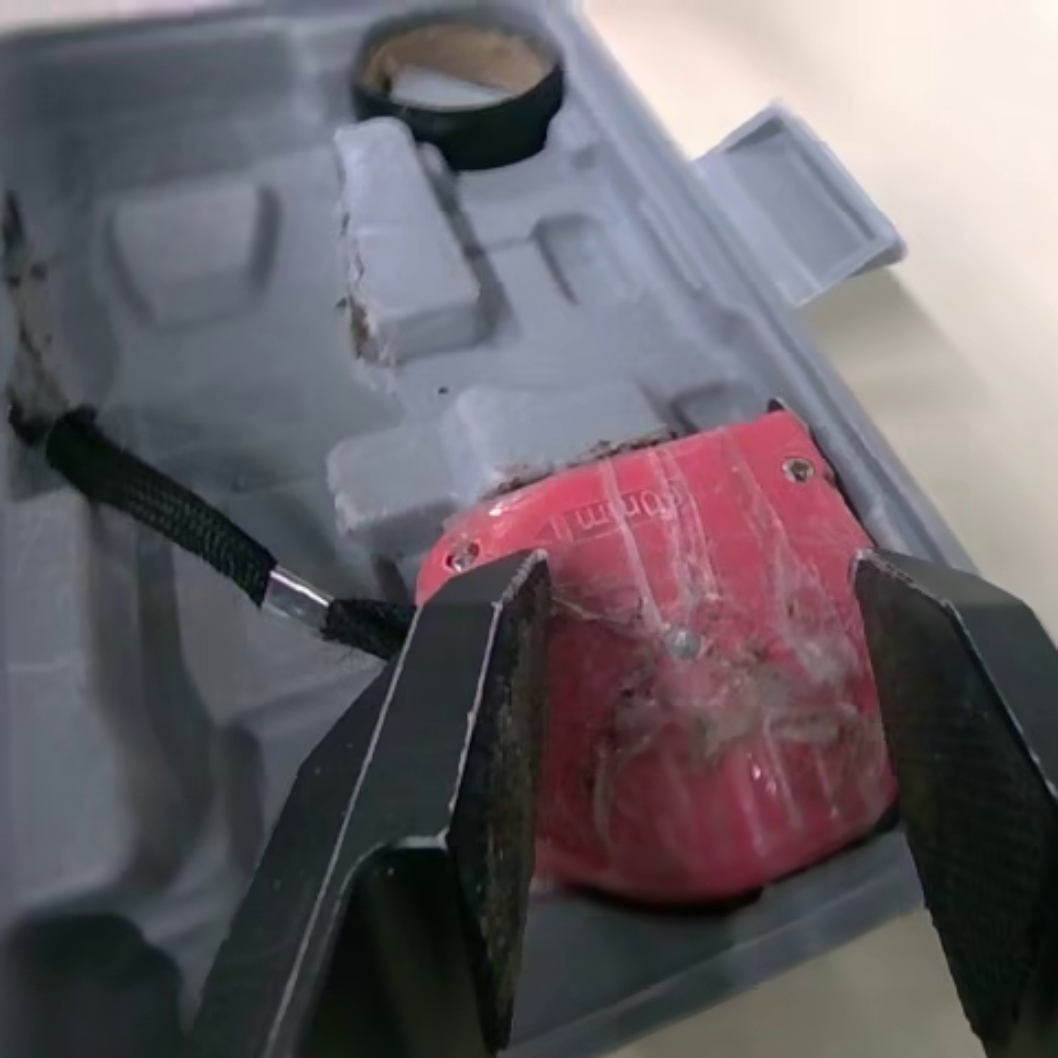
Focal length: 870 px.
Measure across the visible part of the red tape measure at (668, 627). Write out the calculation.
Physical span ~ 5.6 cm
Opposite edges: (595, 462), (779, 877)
Span in the image = sqrt((779 - 595)**2 + (877 - 462)**2) = 454 px
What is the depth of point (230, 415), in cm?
13.2
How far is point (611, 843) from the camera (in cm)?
9.1
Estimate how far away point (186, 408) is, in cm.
13.1
